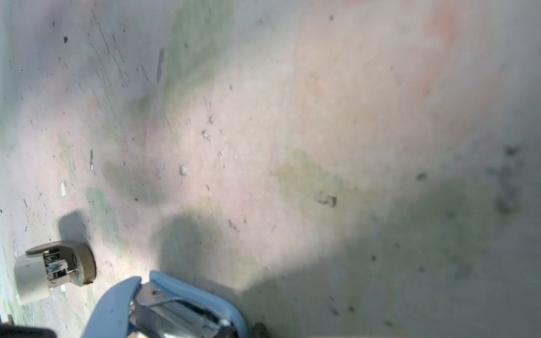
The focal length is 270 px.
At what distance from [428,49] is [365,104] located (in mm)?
15

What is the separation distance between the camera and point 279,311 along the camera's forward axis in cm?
8.8

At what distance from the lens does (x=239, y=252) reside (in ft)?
0.311

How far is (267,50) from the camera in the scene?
0.080m

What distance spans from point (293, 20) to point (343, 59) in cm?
1.8

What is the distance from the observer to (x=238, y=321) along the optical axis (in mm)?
94

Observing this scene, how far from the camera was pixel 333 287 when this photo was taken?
7.7 cm

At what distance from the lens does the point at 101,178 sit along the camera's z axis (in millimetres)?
148

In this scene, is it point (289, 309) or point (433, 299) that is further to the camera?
point (289, 309)

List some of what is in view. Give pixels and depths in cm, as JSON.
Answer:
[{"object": "chrome magazine", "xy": [177, 320], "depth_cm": 9.3}]

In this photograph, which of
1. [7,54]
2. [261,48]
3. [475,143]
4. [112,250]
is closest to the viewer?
[475,143]

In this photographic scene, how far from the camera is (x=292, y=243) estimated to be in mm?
82

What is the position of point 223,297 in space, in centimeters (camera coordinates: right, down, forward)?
(-1.9, 4.8, 10.2)

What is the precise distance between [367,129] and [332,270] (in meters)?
0.037

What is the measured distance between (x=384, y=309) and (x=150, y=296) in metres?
0.088

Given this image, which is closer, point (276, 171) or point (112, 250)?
point (276, 171)

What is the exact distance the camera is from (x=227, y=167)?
93 mm

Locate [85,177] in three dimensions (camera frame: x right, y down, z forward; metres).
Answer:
(-0.121, 0.006, 0.161)
